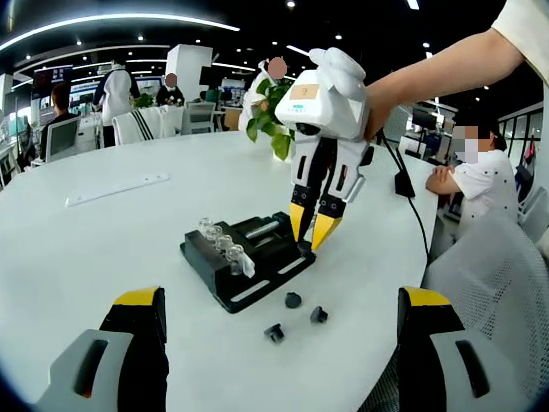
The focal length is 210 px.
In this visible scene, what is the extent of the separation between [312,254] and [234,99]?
6000 millimetres

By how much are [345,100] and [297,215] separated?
0.448 ft

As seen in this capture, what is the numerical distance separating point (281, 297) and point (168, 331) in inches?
5.30

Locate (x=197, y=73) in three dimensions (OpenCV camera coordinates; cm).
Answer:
(-200.0, -338.6, 440.2)

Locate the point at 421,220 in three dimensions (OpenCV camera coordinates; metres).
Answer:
(0.378, 0.040, 0.449)

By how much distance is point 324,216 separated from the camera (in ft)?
0.72

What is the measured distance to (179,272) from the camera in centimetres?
24.5

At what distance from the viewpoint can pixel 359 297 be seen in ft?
0.78

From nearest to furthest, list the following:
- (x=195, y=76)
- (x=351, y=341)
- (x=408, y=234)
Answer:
(x=351, y=341)
(x=408, y=234)
(x=195, y=76)

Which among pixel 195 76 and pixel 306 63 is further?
pixel 306 63

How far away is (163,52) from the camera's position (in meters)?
4.17

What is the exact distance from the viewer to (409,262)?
30.1 cm

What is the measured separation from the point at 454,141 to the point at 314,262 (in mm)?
5345

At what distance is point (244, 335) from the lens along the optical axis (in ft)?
0.60

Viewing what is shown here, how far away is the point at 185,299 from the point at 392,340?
0.24m

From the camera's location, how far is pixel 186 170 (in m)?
0.58

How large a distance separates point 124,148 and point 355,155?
3.318 ft

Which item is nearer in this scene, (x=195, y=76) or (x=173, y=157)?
(x=173, y=157)

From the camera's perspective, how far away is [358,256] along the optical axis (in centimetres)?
31.3

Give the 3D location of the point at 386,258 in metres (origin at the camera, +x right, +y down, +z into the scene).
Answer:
(0.186, 0.089, 0.311)

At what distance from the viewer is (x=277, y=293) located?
0.782 ft

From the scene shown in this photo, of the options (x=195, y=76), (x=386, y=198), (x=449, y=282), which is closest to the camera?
(x=449, y=282)

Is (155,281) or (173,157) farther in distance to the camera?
(173,157)
